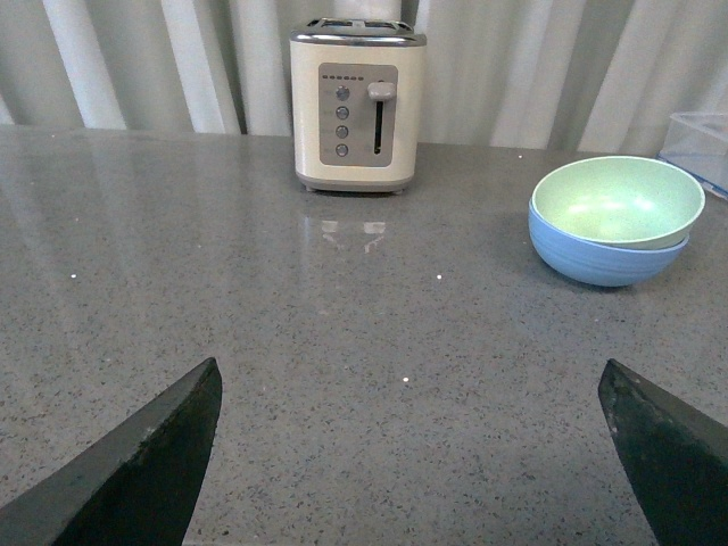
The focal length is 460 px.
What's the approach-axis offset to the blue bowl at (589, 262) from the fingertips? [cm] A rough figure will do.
Roughly 25 cm.
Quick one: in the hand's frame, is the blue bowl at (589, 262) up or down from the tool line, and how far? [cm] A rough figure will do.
The gripper's vertical error to the blue bowl at (589, 262), expressed in its own frame, is 10 cm down.
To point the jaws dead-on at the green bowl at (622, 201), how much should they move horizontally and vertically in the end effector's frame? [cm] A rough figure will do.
You'd move 25 cm to the right and 9 cm down.
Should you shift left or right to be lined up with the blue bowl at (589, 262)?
right
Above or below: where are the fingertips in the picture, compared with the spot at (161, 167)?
The fingertips appear below the spot at (161, 167) in the picture.
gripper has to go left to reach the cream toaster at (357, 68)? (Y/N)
Y
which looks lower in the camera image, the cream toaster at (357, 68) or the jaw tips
In the camera image, the jaw tips appear lower than the cream toaster at (357, 68).
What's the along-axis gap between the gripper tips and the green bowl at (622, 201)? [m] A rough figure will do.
0.34 m.
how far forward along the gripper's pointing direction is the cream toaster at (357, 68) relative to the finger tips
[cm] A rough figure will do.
44 cm or so.
